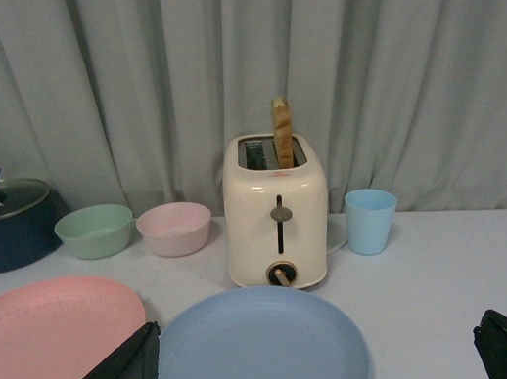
| jaw alignment to the blue plate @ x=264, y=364 | Left by 15 mm, then down by 255 mm |
| forward reach from the gripper tips to the blue plate | 215 mm |
